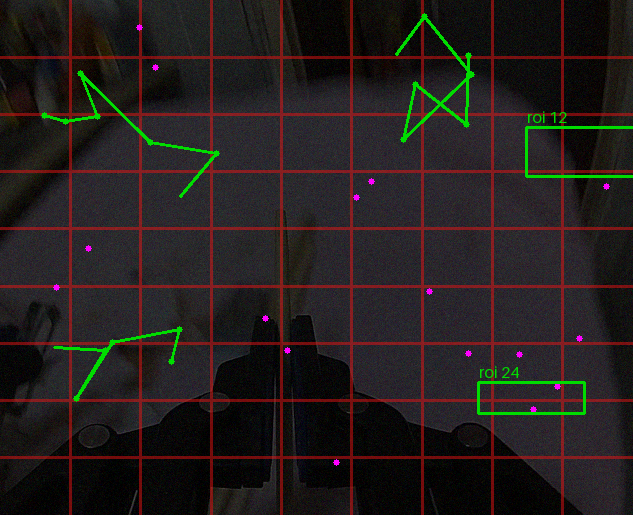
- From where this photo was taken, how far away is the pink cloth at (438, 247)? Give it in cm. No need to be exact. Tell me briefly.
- 22 cm, roughly.
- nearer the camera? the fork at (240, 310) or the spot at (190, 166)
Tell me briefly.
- The nearer one is the fork at (240, 310).
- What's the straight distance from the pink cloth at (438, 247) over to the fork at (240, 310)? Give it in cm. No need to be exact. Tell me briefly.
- I get 12 cm.
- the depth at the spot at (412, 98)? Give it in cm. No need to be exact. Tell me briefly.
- Looks like 33 cm.
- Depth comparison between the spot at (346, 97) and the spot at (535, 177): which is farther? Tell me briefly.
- The spot at (346, 97).
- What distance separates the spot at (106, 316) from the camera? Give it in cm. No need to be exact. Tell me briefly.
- Somewhere near 22 cm.
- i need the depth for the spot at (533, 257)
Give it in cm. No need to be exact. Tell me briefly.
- 20 cm from the camera.
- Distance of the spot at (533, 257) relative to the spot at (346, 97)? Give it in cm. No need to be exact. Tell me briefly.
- Close to 25 cm.
